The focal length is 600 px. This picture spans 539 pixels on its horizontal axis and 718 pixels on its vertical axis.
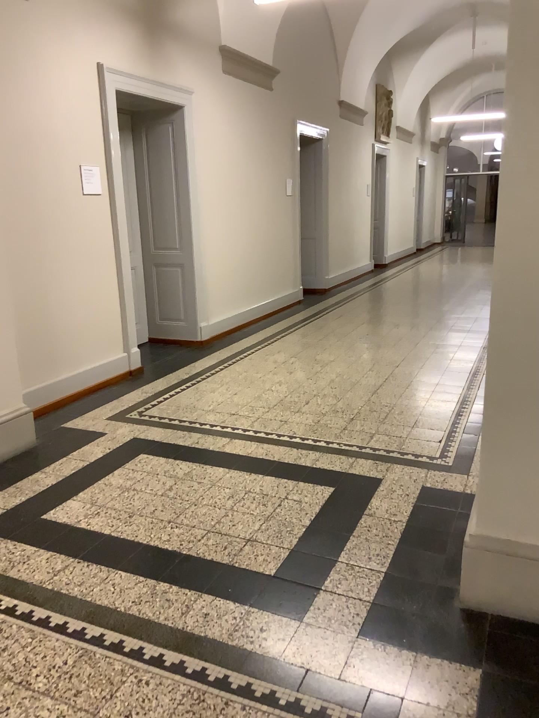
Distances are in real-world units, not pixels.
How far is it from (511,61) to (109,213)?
12.1 ft

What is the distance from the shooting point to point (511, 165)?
5.75 ft

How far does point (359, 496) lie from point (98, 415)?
209cm

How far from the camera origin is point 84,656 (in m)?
1.94

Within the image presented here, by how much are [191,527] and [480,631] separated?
4.21ft

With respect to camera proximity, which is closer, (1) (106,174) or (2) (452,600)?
(2) (452,600)

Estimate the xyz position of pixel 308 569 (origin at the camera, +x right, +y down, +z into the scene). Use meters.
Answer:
(0.16, 0.87, 2.39)

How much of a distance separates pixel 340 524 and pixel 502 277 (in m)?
1.38

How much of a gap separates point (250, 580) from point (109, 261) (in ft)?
10.9

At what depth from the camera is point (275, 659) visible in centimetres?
191

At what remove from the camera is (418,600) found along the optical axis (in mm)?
2180

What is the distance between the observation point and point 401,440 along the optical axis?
11.9 ft

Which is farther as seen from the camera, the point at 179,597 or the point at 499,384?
the point at 179,597

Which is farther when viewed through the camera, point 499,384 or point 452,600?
point 452,600

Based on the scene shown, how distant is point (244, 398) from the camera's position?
4496 millimetres

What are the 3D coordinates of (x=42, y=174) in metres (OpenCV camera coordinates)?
(-1.56, -1.23, 4.13)

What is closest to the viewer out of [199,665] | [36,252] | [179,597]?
[199,665]

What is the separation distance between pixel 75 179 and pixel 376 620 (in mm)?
3723

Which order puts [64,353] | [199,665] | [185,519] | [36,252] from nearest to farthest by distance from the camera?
[199,665] < [185,519] < [36,252] < [64,353]

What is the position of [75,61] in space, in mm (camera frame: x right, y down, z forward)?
(-1418, -2134, 4402)

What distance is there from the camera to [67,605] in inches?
86.0

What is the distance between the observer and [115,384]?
16.3 ft

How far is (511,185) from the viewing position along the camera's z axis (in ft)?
5.75
